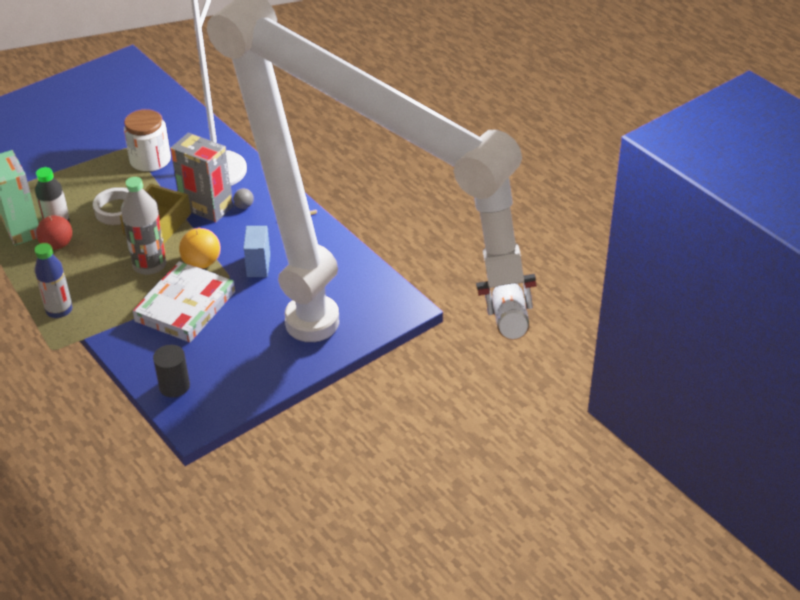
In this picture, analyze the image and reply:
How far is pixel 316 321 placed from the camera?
2.48 m

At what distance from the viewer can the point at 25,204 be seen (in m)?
2.65

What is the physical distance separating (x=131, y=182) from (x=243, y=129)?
194.0cm

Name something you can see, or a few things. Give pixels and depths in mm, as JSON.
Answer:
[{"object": "bottle", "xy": [142, 229], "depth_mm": 2551}]

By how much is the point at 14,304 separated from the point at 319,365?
1682 mm

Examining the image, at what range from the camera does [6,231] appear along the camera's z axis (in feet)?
8.97

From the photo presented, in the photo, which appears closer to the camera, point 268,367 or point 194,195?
point 268,367

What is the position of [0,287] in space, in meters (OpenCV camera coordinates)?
(-1.171, -0.037, 3.871)

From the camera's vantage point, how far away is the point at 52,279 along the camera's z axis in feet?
8.12

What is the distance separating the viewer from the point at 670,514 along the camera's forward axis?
3241 mm

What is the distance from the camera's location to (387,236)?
401.3cm

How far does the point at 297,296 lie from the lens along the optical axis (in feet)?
7.94

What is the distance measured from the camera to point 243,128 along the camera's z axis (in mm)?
4425

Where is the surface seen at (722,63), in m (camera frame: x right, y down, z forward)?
(1.140, -0.836, 4.667)

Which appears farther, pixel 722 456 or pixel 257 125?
pixel 722 456

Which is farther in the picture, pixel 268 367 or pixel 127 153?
pixel 127 153

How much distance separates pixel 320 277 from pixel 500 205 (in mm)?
449

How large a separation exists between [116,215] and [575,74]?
233.2 cm
